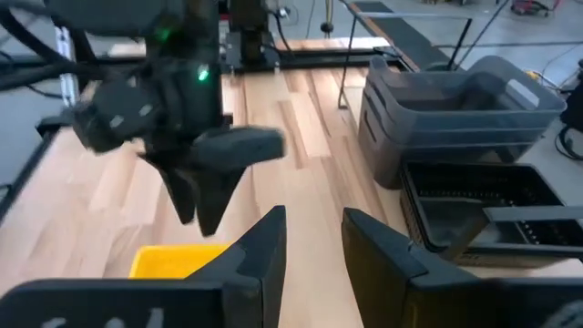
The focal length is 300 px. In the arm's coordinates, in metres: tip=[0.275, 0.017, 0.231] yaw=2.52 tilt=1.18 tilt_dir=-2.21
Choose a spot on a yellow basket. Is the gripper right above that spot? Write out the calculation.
Yellow basket: pixel (173, 261)
Going straight down, the gripper lands: below the image
Error right in the image ≈ -0.120 m
Error up in the image ≈ 0.082 m
Image right, in the arm's axes = (cos(yaw), sin(yaw)) = (cos(2.52), sin(2.52)) = (-0.813, 0.582)
Image up, in the arm's axes = (-sin(yaw), cos(yaw)) = (-0.582, -0.813)
Move = error right · image right + error up · image up = -0.120 · (-0.813, 0.582) + 0.082 · (-0.582, -0.813) = (0.050, -0.137) m
Goal = tip + move = (0.275, 0.017) + (0.050, -0.137) = (0.325, -0.120) m
Distance to move = √(0.050² + (-0.137)²) = 0.146 m
Lined up (within 0.02 m)? 0.146 ≥ 0.02, so no
